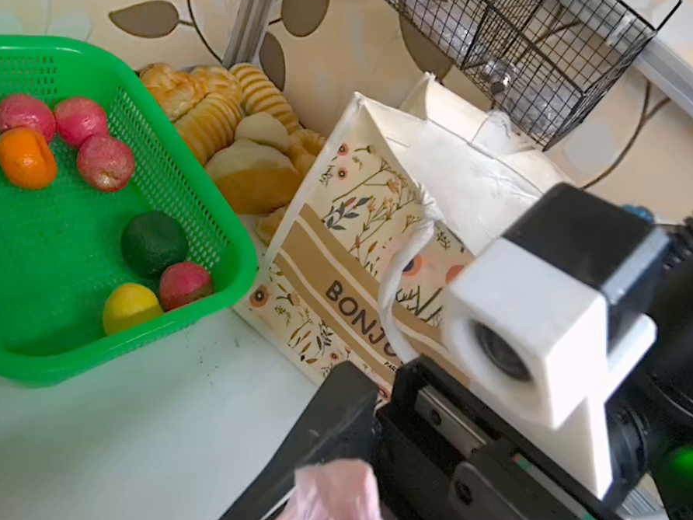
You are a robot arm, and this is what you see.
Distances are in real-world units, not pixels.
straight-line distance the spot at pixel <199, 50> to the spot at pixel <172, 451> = 59.9 cm
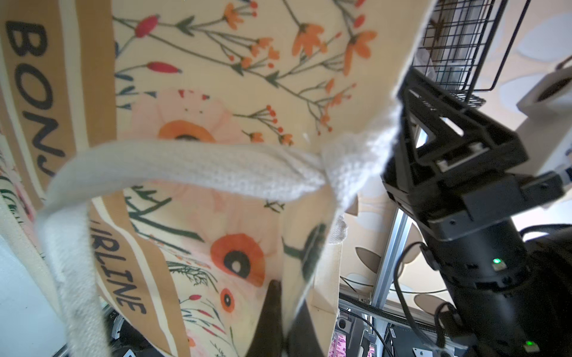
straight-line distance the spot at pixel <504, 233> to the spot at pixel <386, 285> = 45.8 cm
